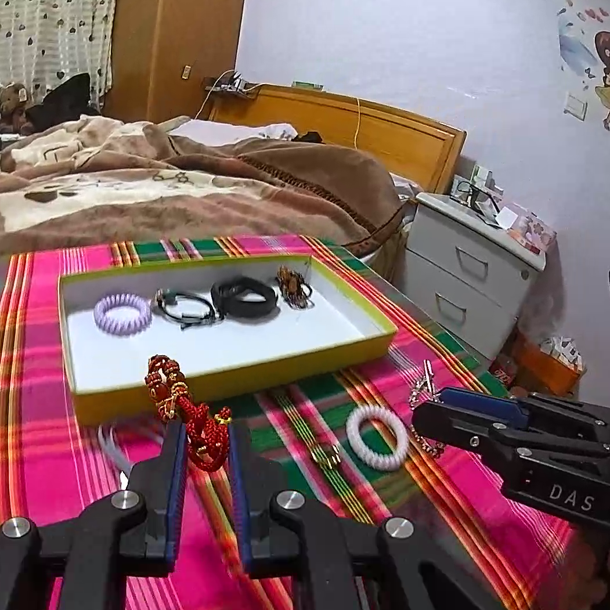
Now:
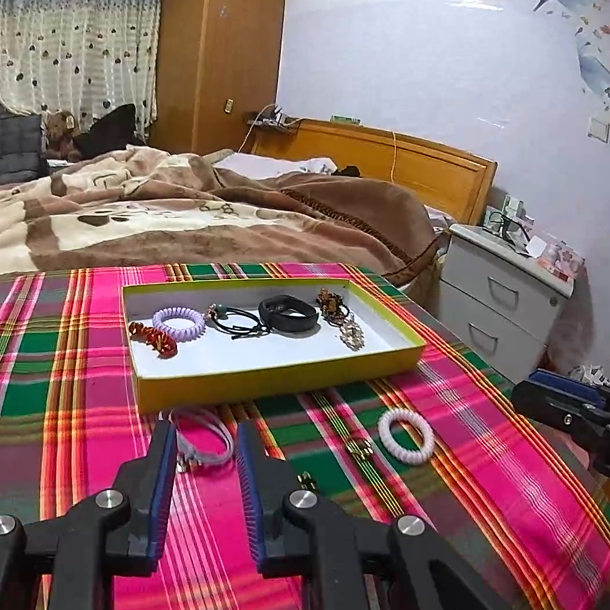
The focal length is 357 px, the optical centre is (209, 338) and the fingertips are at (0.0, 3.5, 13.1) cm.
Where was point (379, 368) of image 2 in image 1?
[347, 358]
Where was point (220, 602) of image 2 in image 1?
out of view
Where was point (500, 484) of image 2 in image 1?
[479, 485]
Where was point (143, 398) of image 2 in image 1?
[80, 410]
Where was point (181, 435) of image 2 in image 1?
[124, 451]
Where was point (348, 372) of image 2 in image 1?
[312, 366]
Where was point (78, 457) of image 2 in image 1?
[15, 482]
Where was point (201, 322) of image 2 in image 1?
[147, 311]
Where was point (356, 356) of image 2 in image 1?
[321, 349]
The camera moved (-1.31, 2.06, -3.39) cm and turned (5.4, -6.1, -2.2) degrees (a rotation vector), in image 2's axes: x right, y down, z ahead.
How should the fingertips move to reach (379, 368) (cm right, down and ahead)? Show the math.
Same point in image 1: (347, 358)
Lens distortion: large, but it has little effect on this depth
Corrected for the turn = (347, 358) rotated by (-5.4, 6.1, 2.2) degrees = (393, 400)
Shift in y = 400 - 368 = 32 px
Pixels from centre = 400 - 338 = 62 px
Depth = (focal length × move down - pixels from centre × move ahead) / shift = (357 × 2.06 - 62 × (-3.39)) / 32 = (735.42 - (-210.18)) / 32 = 945.6 / 32 = 29.6 cm
Right of the camera ≈ 15.4 cm
Down from the camera ≈ 2.8 cm
Offset = (right, down, depth) - fingertips = (15.4, 2.8, 29.6) - (0.0, 3.5, 13.1) = (15.4, -0.7, 16.5) cm
Would closing now pinch that exact spot? no
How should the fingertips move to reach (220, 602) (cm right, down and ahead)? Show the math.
Same point in image 1: out of view, so can't triangulate
Estimated depth ≈ 14.3 cm
Right of the camera ≈ 0.5 cm
Down from the camera ≈ 13.2 cm
Offset = (right, down, depth) - fingertips = (0.5, 13.2, 14.3) - (0.0, 3.5, 13.1) = (0.5, 9.7, 1.2) cm
Would closing now pinch that exact spot? no
